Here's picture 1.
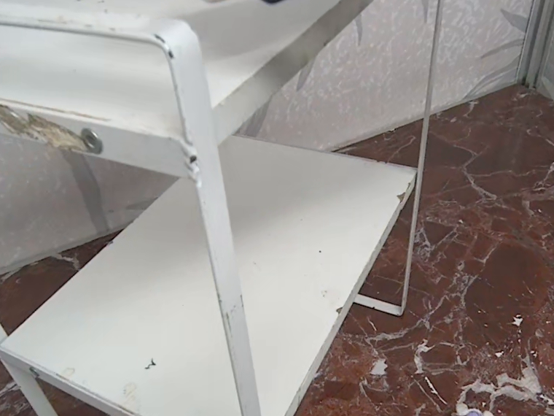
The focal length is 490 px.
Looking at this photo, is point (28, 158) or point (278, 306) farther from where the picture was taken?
point (28, 158)

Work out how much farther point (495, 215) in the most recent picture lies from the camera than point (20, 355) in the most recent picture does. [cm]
33.7 cm

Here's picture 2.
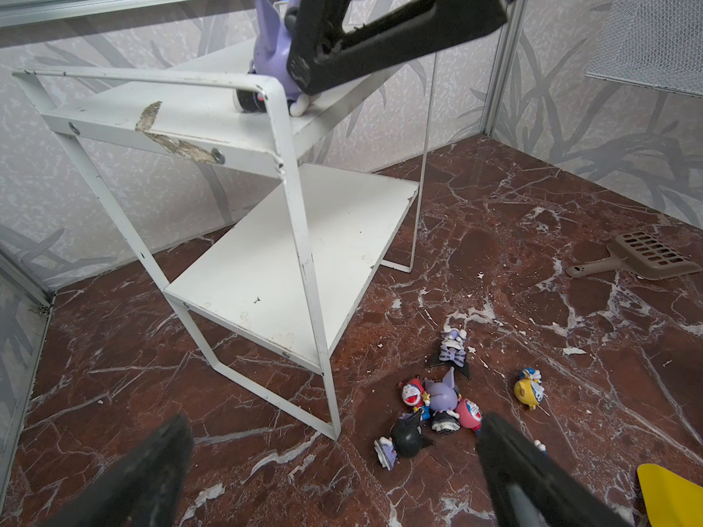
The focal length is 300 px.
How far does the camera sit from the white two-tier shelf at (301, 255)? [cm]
16.3 cm

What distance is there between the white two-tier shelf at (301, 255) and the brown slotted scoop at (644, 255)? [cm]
61.1 cm

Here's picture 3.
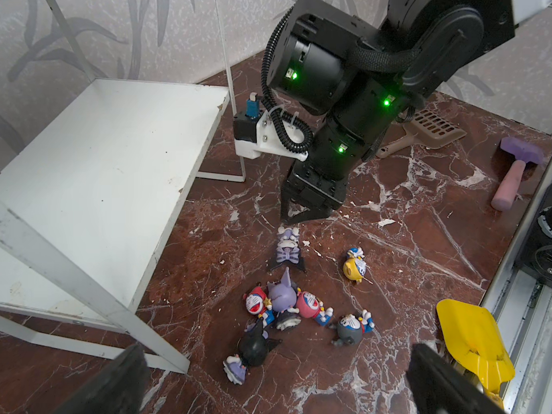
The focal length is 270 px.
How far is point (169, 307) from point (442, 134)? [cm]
55.6 cm

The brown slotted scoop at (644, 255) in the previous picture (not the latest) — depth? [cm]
51.2 cm

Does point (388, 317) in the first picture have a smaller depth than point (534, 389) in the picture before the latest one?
nope

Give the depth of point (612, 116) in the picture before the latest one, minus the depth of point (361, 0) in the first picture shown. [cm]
45.5 cm

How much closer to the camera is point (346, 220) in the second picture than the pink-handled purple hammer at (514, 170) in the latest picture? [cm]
7.6 cm

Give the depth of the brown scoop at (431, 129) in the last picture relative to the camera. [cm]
52.9 cm

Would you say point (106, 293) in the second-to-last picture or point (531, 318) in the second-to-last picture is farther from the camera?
point (106, 293) in the second-to-last picture

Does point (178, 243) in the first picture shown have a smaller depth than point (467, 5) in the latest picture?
nope

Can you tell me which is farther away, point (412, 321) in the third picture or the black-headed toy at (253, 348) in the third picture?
point (412, 321) in the third picture

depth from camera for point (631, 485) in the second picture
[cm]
32.2 cm

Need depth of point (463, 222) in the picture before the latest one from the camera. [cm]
62.6 cm

